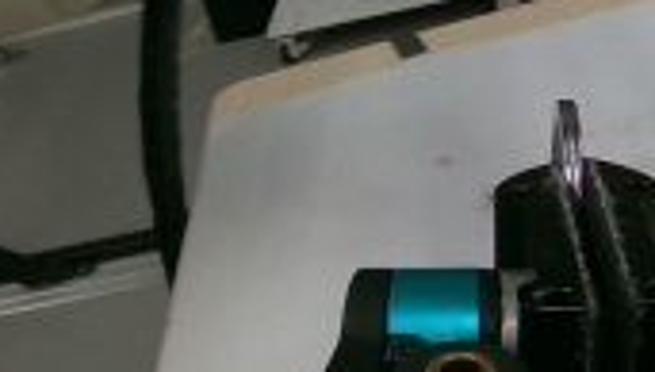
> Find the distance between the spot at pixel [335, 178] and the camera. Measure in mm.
479
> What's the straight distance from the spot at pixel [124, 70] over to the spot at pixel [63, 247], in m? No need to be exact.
1.20
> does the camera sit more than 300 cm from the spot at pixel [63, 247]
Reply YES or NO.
NO
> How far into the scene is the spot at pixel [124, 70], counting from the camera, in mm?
3031
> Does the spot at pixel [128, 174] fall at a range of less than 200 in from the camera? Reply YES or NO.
YES
